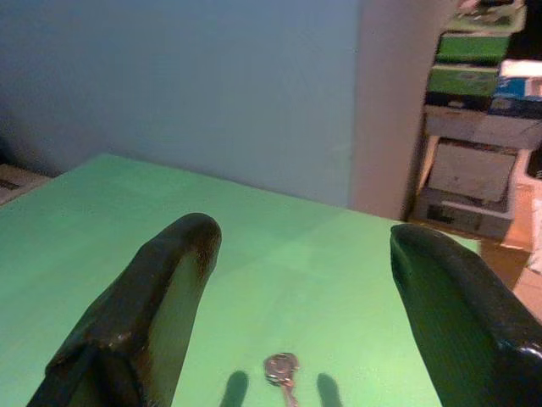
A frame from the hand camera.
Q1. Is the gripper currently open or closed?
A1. The gripper is open, with a wide gap between its two fingers.

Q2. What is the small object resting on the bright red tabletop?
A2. The tabletop is green rather than red, and the object on it is a small, shiny, metallic-looking item with a rounded head and a thin stem.

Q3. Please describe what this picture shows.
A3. The picture shows two dark gripper fingers above a green surface bearing a small metallic-looking object, with a plain greyish wall behind it and a stack of boxes or containers to the right.

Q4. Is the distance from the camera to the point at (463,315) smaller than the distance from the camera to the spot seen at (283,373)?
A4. Yes.

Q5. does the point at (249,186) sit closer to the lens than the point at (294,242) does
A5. No.

